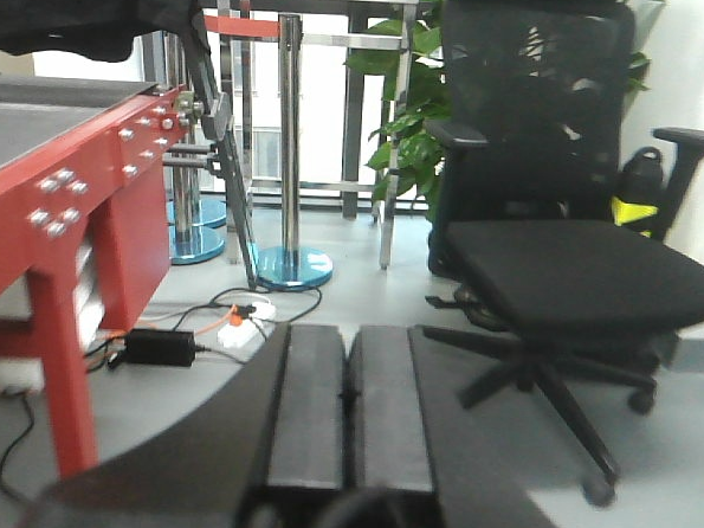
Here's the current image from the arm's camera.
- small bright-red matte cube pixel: not in frame
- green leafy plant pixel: column 409, row 124
